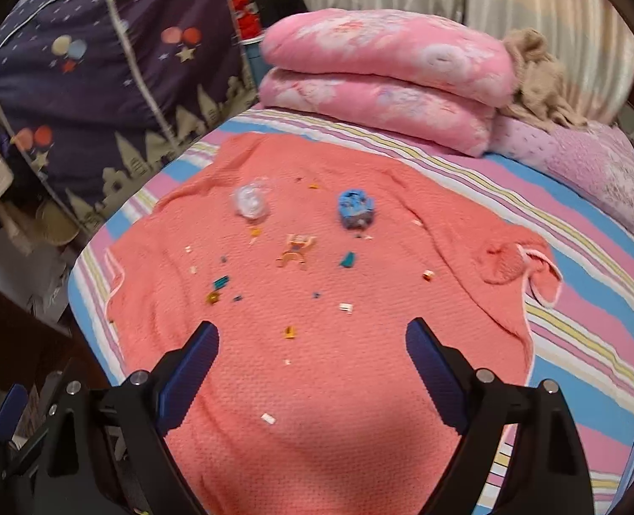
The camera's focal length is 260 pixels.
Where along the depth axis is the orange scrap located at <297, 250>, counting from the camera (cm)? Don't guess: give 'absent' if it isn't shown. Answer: 42.3 cm.
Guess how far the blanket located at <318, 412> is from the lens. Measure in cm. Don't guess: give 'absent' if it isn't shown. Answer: 28.5 cm.
